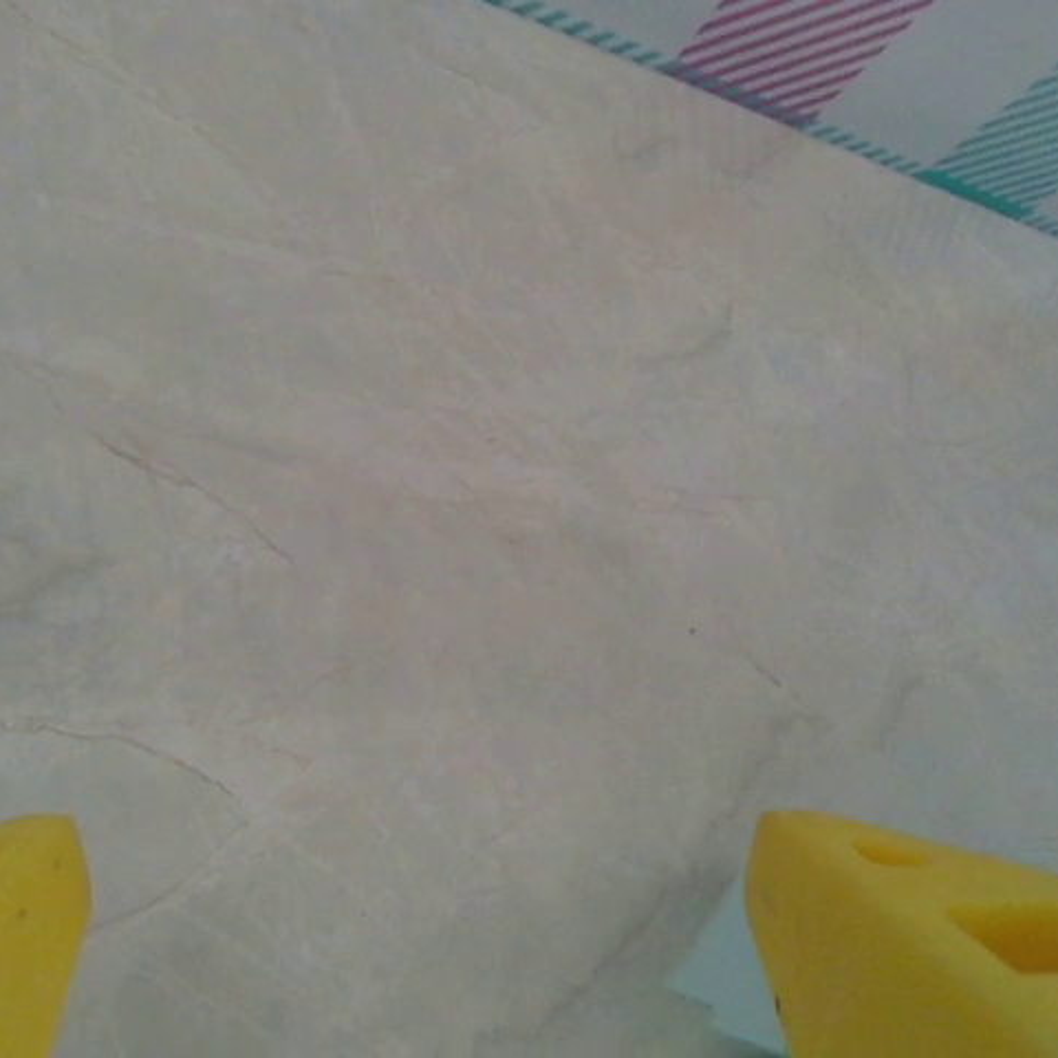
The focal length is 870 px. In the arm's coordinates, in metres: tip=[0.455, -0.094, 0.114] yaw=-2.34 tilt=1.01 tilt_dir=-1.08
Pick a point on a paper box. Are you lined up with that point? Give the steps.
Paper box: at (719, 981)
Spot straight below the gripper: (205, 913)
Gap right in the image ≈ 0.124 m
Gap up in the image ≈ -0.013 m
Image right, in the arm's axes = (cos(yaw), sin(yaw)) = (cos(-2.34), sin(-2.34)) = (-0.696, -0.718)
Image up, in the arm's axes = (-sin(yaw), cos(yaw)) = (0.718, -0.696)
Move = gap right × image right + gap up × image up = 0.124 × (-0.696, -0.718) + (-0.013) × (0.718, -0.696) = (-0.096, -0.080) m
New position = tip + move = (0.455, -0.094) + (-0.096, -0.080) = (0.359, -0.174) m
Length of the move = √((-0.096)² + (-0.080)²) = 0.125 m
Lined up (within 0.02 m)? 0.125 ≥ 0.02, so no
